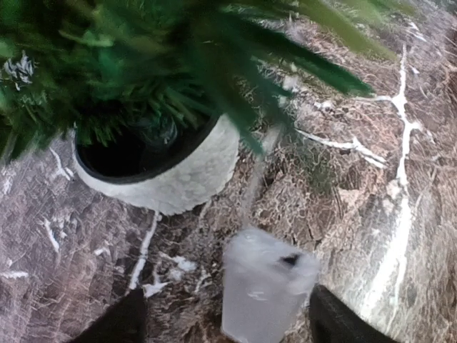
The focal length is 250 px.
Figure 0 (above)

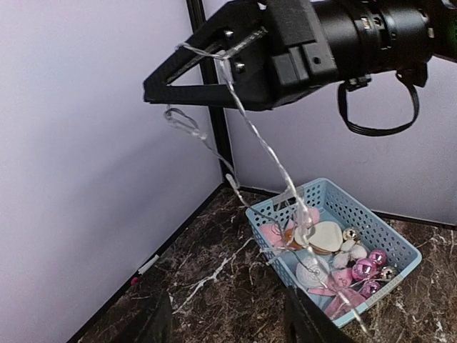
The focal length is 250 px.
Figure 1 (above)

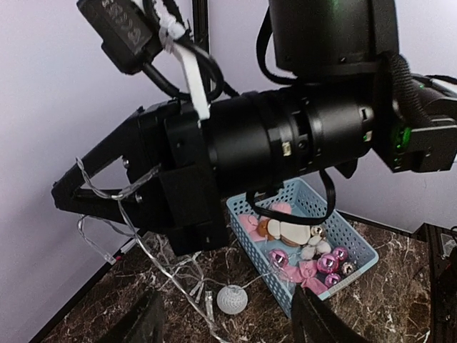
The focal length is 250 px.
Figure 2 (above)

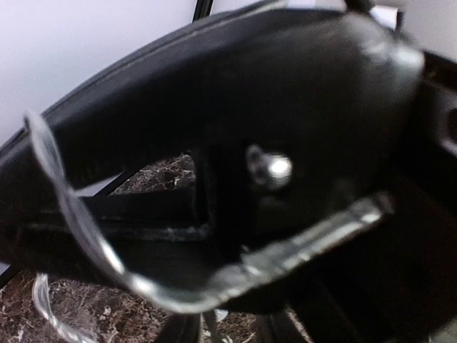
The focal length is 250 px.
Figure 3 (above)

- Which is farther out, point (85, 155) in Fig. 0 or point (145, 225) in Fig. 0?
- point (145, 225) in Fig. 0
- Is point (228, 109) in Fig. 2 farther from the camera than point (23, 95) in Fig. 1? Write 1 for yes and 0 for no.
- 0
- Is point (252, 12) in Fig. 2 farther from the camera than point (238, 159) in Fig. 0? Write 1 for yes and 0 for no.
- 1
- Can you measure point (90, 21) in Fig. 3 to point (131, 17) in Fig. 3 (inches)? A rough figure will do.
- 4 inches
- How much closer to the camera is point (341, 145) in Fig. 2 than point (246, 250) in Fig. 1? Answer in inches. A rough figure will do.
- 15 inches
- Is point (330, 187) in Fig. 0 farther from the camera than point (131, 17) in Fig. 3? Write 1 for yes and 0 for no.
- 0
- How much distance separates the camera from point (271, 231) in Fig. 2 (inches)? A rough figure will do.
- 21 inches
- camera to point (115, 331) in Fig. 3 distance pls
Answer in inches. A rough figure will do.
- 12 inches
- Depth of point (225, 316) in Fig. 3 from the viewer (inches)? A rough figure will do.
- 14 inches
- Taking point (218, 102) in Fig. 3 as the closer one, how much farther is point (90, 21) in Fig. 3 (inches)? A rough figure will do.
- 10 inches
